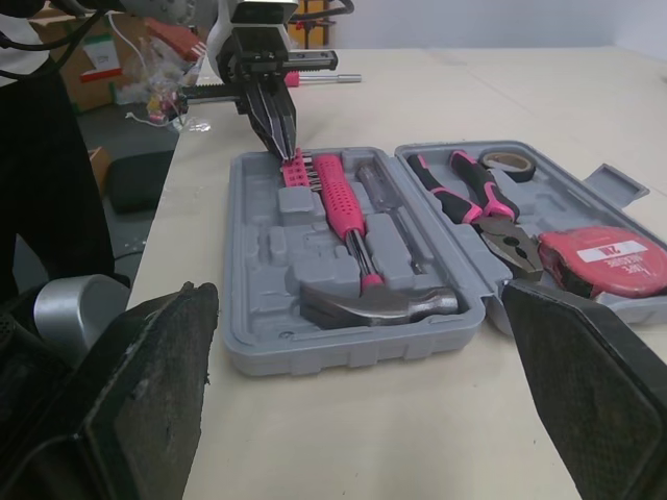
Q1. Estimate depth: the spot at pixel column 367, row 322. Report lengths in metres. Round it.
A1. about 0.18m

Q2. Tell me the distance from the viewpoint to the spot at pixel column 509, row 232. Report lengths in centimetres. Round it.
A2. about 24cm

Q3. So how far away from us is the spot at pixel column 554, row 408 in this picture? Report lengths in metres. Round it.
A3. about 0.08m

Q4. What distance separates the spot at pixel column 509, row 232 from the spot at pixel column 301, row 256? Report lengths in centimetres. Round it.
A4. about 12cm

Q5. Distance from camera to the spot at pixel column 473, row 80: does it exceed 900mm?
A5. no

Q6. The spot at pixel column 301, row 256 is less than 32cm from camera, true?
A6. yes

